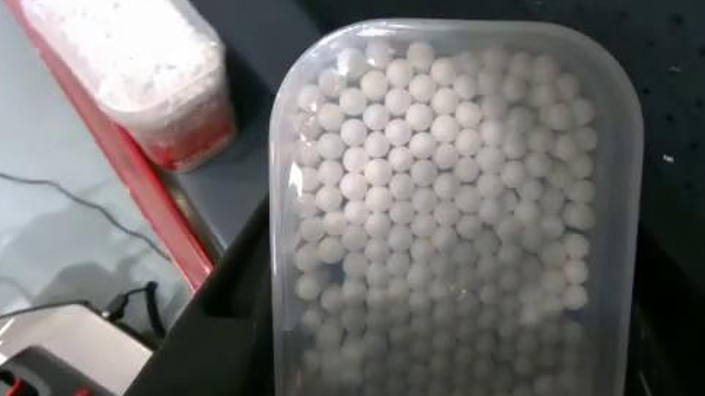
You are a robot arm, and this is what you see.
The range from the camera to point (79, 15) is 9 in.
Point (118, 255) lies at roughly 46 in from the camera.
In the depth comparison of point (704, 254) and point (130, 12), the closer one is point (130, 12).
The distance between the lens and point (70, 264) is 45 in.
